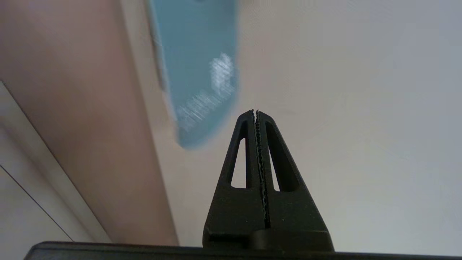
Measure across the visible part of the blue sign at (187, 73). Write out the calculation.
Actual size ≈ 8.1 cm
Endpoints: (159, 74), (236, 73)
Size in pixels = √((236 − 159)² + (74 − 73)²) = 77 px
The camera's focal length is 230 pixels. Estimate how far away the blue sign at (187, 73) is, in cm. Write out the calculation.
Distance from the camera = focal length × actual size ÷ size in pixels = 230 × 8.1 ÷ 77 = 24.2 cm
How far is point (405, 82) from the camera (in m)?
0.207
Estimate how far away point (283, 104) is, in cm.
24.4
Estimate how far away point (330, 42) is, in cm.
19.7
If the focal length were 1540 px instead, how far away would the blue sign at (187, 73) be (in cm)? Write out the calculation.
Distance from the camera = focal length × actual size ÷ size in pixels = 1540 × 8.1 ÷ 77 = 162.0 cm
